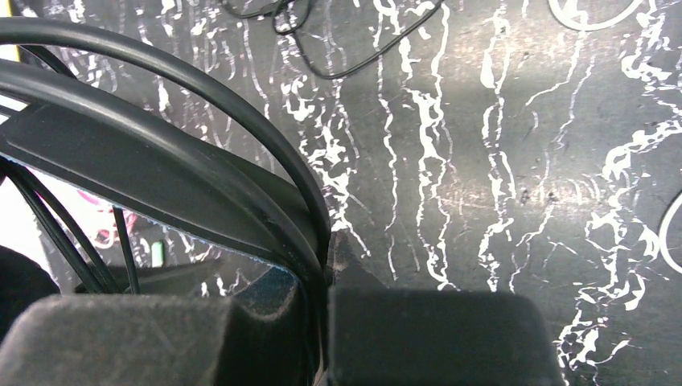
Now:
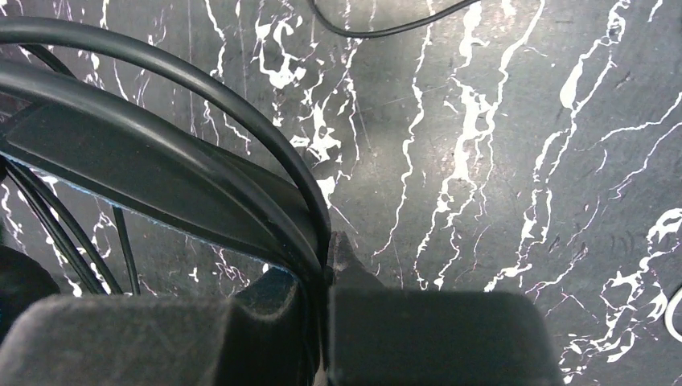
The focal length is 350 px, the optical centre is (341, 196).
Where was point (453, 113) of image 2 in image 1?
[411, 111]
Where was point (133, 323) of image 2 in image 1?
on the gripper
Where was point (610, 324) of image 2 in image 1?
[610, 268]
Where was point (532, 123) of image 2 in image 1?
[468, 104]
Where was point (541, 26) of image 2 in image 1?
[450, 39]
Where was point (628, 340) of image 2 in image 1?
[637, 283]
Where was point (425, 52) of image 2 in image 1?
[381, 76]
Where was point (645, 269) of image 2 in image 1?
[617, 207]
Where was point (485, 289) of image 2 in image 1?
[481, 246]
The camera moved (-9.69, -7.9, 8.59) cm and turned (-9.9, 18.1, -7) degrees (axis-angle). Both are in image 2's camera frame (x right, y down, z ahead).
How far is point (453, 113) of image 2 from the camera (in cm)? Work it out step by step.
Match in image 1: (411, 111)
Lens distortion: small
Corrected for the turn = (411, 111) rotated by (9.9, -18.1, 7) degrees = (314, 48)
Parallax in x = 314 - 453 = -139 px
Pixels from centre = 314 - 341 = -27 px
Depth = (focal length * move right - pixels from centre * move ahead) / parallax = (350 * (-9.69) - (-27) * 8.59) / (-139) = (-3391.5 - (-231.93)) / (-139) = -3159.57 / (-139) = 22.7 cm
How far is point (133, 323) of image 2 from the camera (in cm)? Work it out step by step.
Match in image 1: it moves with the camera, so can't triangulate
Estimated depth ≈ 3.2 cm
